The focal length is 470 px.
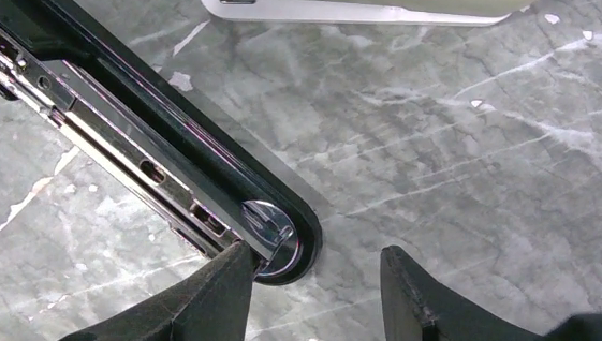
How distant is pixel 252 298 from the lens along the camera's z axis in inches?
7.12

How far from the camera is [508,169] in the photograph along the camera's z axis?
16.2 centimetres

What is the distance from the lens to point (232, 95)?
0.565ft

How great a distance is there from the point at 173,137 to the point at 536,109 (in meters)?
0.125

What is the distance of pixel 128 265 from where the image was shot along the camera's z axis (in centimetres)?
18.6

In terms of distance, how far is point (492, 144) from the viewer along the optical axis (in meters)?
0.161

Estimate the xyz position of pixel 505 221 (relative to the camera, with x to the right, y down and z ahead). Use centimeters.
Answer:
(7.5, 1.8, 16.4)

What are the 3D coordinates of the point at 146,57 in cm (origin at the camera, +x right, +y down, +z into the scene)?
(-5.5, -4.1, 17.5)

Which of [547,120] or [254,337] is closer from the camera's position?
[547,120]

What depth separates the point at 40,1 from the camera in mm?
159

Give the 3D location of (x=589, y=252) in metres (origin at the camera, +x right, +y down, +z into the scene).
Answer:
(0.106, 0.030, 0.161)

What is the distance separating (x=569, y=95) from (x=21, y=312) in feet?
0.744

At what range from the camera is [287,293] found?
0.586 ft

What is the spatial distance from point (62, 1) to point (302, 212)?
10.5 cm

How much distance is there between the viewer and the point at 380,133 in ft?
0.546

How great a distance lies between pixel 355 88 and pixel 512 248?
82 mm

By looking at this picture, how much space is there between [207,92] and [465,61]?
9.2cm

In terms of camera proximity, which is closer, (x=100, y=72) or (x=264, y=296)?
(x=100, y=72)

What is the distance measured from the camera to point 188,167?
156mm

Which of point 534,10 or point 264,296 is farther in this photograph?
point 264,296
